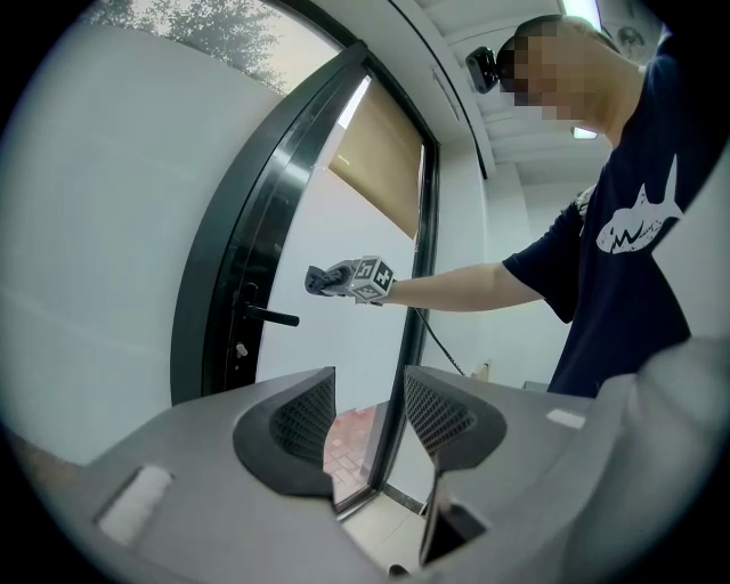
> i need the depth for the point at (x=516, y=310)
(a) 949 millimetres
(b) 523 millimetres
(a) 949 millimetres
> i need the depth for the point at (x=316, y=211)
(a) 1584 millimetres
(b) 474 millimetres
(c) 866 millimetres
(b) 474 millimetres
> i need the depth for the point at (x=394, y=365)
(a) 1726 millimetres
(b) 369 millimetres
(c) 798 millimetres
(c) 798 millimetres
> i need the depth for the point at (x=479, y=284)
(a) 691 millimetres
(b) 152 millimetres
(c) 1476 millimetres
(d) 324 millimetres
(d) 324 millimetres
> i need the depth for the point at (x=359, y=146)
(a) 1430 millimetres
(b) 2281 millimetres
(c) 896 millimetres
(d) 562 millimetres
(d) 562 millimetres
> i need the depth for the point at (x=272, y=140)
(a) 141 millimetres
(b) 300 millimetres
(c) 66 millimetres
(b) 300 millimetres
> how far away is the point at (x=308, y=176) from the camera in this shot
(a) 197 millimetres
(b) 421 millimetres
(b) 421 millimetres
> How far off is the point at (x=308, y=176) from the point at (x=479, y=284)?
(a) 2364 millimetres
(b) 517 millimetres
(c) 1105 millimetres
(b) 517 millimetres
